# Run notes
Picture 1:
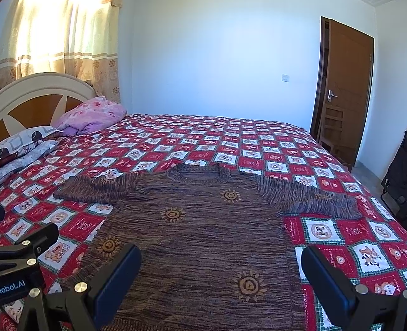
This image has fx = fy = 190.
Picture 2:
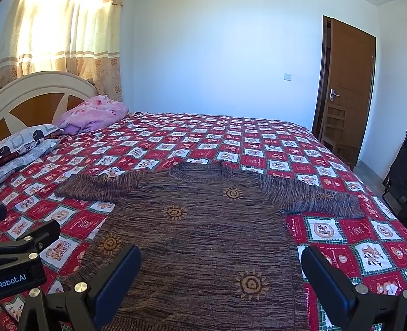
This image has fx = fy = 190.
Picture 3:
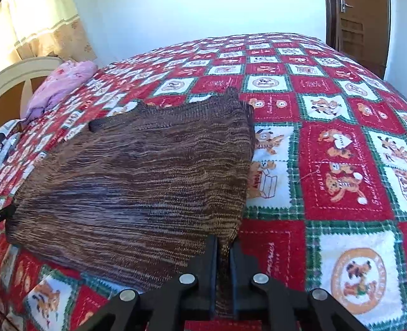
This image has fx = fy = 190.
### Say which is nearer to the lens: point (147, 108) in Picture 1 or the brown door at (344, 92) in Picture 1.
brown door at (344, 92) in Picture 1

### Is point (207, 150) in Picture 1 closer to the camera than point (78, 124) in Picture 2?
yes

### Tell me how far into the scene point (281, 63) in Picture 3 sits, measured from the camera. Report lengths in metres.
0.4

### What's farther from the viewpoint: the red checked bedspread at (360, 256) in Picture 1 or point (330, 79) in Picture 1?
point (330, 79) in Picture 1

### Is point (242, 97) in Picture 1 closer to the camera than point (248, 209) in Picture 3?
no

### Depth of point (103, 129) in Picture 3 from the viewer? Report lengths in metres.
0.3

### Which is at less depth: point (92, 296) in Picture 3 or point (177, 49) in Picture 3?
point (92, 296) in Picture 3

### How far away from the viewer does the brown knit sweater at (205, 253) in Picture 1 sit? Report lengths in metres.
0.3

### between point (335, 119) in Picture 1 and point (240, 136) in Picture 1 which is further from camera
point (335, 119) in Picture 1

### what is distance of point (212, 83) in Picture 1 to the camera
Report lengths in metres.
2.3

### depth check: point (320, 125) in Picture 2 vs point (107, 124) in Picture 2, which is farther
point (320, 125) in Picture 2

